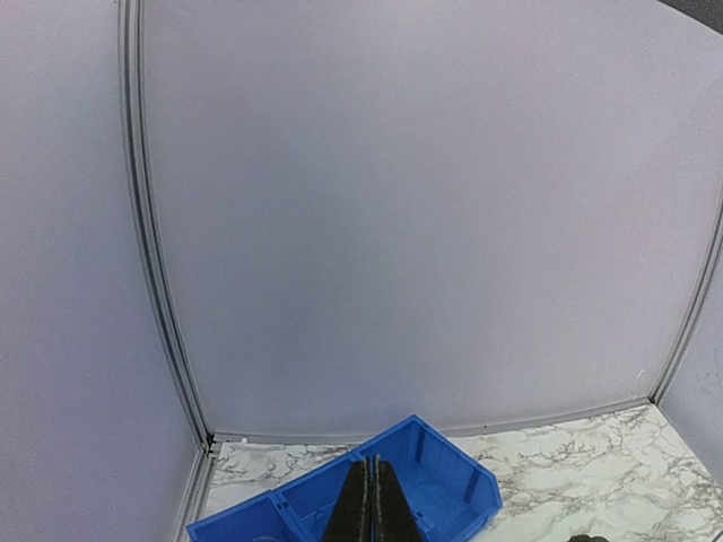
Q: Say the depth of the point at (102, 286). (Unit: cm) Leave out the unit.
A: 45.4
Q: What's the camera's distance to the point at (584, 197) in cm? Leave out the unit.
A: 60.0
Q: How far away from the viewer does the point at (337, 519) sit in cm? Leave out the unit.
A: 6.5
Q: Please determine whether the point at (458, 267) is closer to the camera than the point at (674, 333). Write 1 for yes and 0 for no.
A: 1
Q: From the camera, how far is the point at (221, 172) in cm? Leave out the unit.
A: 54.8
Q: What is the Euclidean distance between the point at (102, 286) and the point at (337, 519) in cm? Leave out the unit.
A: 54.1
